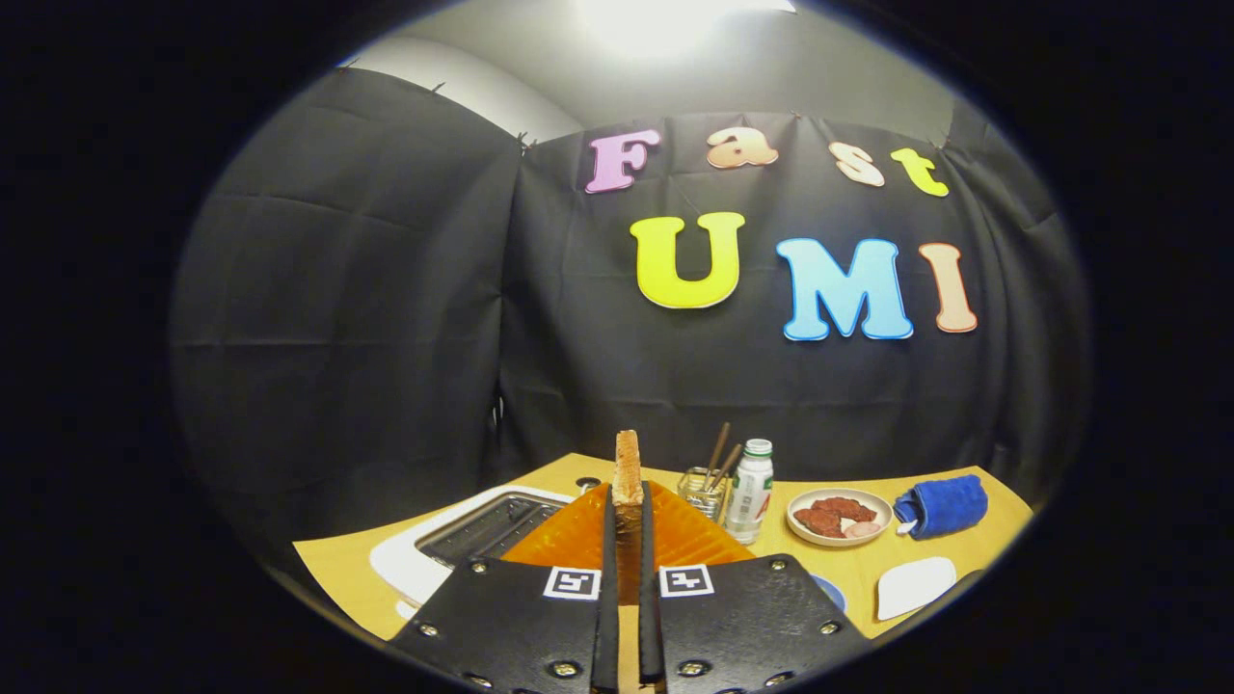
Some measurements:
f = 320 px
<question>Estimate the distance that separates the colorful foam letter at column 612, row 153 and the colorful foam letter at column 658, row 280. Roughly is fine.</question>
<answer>around 616 mm</answer>
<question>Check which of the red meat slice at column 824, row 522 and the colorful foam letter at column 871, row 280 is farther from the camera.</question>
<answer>the colorful foam letter</answer>
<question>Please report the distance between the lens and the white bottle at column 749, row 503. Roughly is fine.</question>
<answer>around 378 mm</answer>
